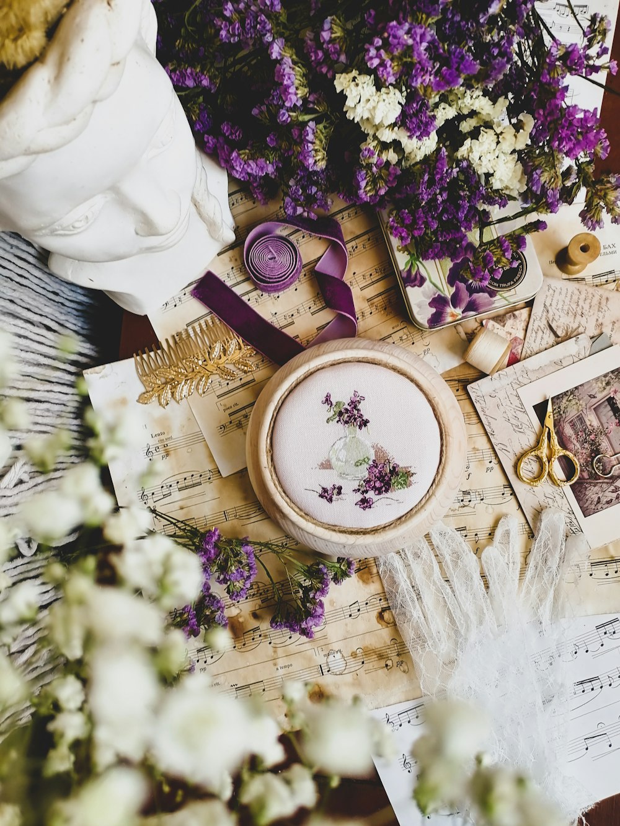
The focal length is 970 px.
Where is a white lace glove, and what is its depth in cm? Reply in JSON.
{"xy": [492, 639], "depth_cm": 77.5}
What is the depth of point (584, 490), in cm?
78.7
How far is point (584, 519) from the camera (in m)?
0.786
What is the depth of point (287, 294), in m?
0.809
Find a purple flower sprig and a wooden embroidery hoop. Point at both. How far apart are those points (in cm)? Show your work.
Purple flower sprig: pixel (243, 574), depth ≈ 74.0 cm
Wooden embroidery hoop: pixel (353, 535), depth ≈ 73.5 cm
Offset in the image plane ≈ 8.9 cm
Depth offset = 74.0 - 73.5 = 0.5 cm
Straight-line distance = √(offset in the image plane² + depth offset²) = √(8.9² + 0.5²) = 8.9 cm
